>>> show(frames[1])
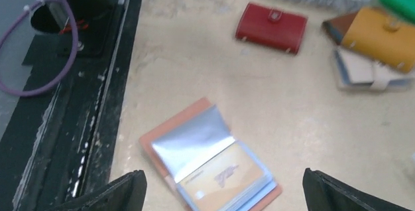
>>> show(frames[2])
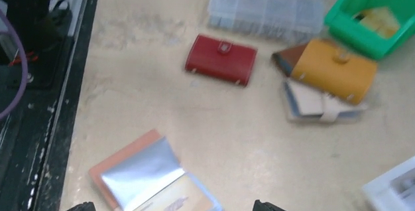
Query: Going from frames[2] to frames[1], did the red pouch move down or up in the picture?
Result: Up
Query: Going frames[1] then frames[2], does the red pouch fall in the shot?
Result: Yes
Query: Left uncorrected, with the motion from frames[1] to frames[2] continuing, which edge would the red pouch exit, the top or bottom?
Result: Bottom
